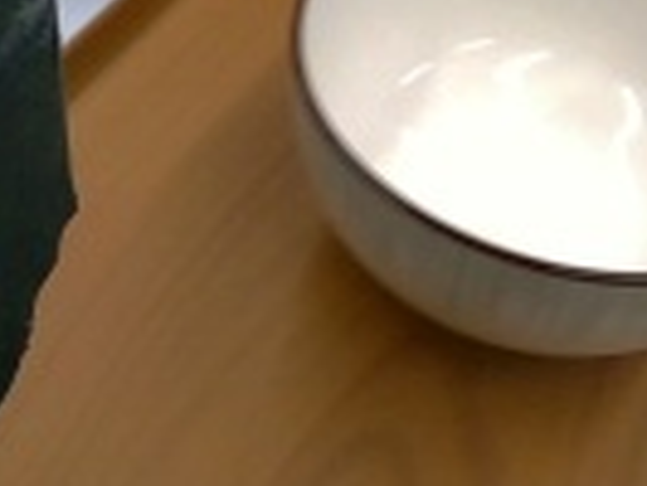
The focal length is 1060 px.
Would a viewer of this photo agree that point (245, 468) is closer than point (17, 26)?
No

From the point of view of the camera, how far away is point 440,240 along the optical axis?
189mm

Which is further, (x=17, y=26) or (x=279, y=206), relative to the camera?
(x=279, y=206)

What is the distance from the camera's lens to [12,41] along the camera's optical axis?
89 mm

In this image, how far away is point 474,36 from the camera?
0.869 ft

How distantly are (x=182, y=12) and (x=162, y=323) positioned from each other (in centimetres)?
10.5

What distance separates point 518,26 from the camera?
10.45 inches

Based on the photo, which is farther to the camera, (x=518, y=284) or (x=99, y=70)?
(x=99, y=70)

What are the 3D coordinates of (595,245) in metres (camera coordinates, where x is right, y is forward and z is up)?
(0.064, 0.250, 0.000)

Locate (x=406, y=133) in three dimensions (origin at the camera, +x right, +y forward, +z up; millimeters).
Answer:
(20, 260, 27)

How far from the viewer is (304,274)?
0.26 meters

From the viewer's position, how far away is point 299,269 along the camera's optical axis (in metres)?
0.26

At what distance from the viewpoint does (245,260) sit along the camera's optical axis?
0.26 meters

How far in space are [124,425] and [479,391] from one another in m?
0.08

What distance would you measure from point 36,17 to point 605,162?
19.3 centimetres

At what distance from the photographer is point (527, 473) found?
23.2 centimetres

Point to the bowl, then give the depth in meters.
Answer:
(532, 109), 0.267 meters
